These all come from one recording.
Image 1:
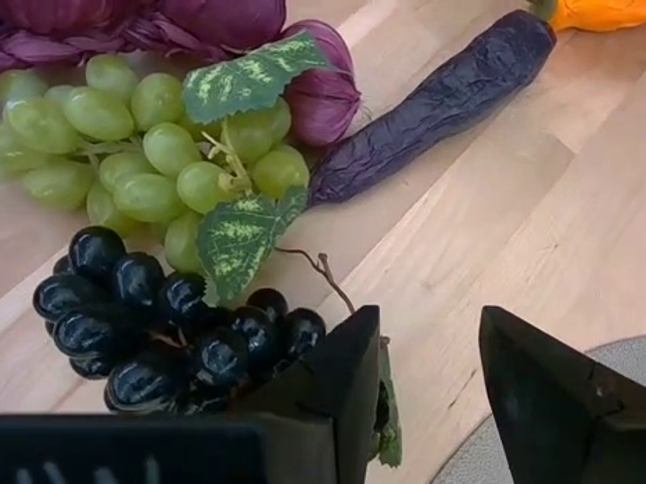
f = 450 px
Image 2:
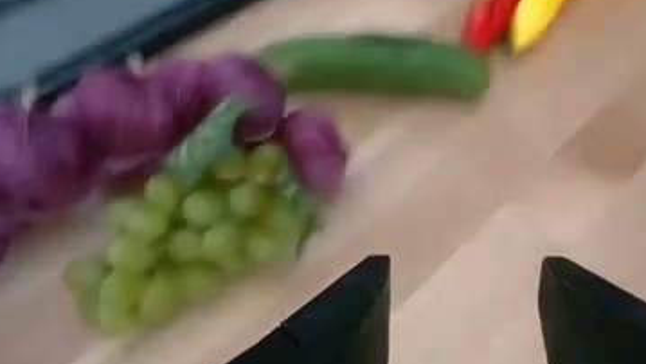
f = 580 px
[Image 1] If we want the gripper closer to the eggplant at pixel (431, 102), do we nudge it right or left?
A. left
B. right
B.
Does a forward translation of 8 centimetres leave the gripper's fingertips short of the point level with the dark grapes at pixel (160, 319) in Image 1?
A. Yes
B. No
B.
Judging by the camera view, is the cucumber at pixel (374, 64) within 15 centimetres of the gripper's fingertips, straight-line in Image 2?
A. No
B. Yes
A.
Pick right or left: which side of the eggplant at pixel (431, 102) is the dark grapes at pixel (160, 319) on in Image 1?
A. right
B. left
B.
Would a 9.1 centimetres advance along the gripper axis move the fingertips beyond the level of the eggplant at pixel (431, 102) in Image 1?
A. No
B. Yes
A.
